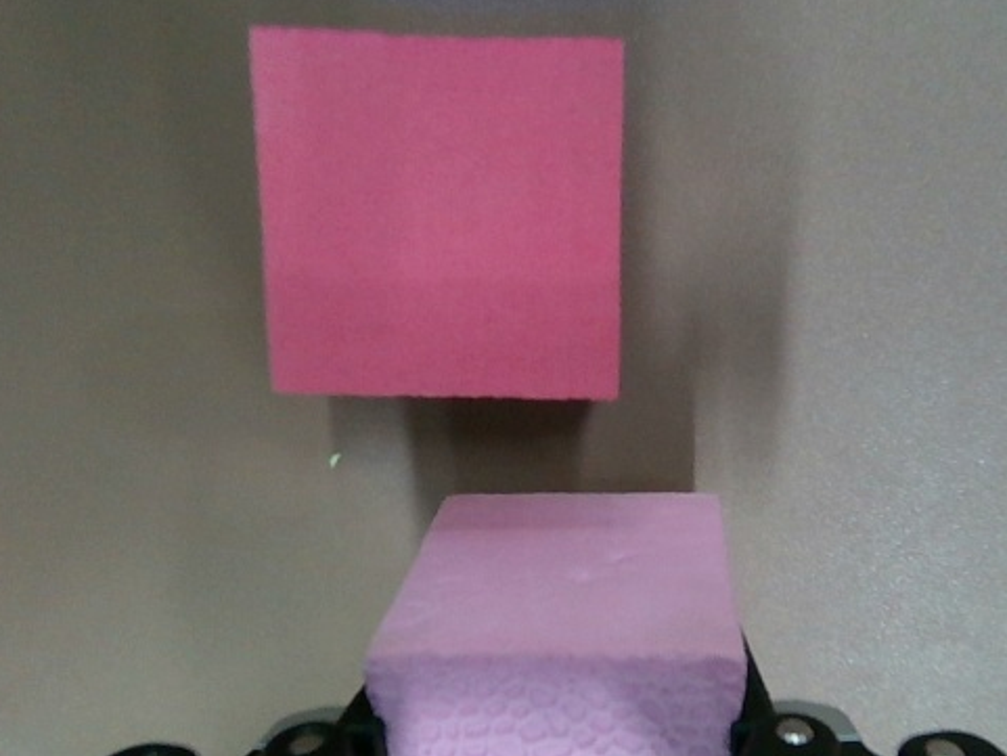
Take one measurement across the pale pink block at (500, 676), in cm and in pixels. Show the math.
True size ≈ 5.5 cm
Edge pixels: (367, 676), (744, 676)
Size in the image = 744 − 367 = 377 px
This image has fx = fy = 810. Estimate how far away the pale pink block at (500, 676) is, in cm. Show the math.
Depth = focal length × true size / size in the image = 810 × 5.5 / 377 = 11.8 cm
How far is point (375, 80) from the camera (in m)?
0.129
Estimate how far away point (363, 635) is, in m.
0.215
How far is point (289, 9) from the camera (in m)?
0.189
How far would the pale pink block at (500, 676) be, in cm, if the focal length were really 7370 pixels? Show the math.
Depth = focal length × true size / size in the image = 7370 × 5.5 / 377 = 107.5 cm
